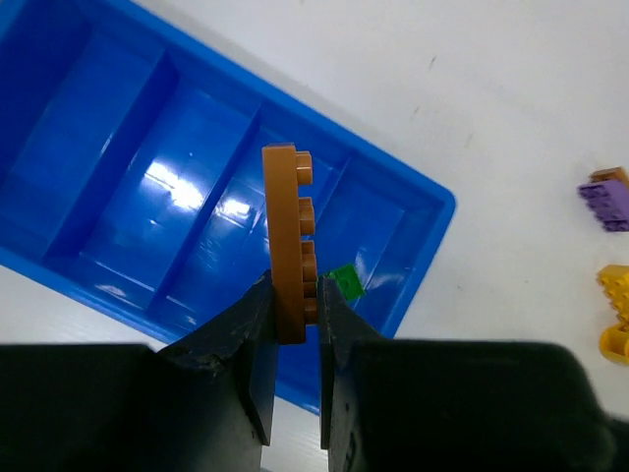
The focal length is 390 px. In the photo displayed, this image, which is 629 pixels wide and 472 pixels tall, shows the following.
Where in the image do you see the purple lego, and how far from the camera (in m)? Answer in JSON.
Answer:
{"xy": [609, 197], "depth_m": 0.391}

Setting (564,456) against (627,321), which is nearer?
(564,456)

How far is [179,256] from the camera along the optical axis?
30.2 cm

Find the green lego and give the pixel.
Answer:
(345,281)

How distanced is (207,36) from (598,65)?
419mm

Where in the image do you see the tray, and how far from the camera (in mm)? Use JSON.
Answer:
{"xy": [429, 204], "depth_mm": 321}

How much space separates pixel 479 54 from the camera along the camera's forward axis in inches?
15.72

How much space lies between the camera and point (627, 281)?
391mm

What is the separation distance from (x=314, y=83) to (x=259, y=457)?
34.5cm

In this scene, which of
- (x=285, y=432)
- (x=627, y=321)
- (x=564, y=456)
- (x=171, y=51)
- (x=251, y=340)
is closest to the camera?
(x=564, y=456)

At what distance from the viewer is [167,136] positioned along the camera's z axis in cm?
34.1

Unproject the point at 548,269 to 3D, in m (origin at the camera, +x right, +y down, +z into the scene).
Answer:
(0.252, 0.033, 0.411)

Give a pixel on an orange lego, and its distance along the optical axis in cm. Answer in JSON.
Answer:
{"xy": [287, 235], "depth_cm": 11.8}

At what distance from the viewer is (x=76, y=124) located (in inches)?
12.92

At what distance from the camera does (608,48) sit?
426 millimetres

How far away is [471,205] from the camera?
0.40 meters

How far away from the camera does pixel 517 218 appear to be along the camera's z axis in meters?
0.41

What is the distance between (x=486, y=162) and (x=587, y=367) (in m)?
0.25

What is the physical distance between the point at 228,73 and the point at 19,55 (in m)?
0.14

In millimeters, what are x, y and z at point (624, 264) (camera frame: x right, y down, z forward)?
(347, 27, 427)

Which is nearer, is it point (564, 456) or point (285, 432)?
point (564, 456)
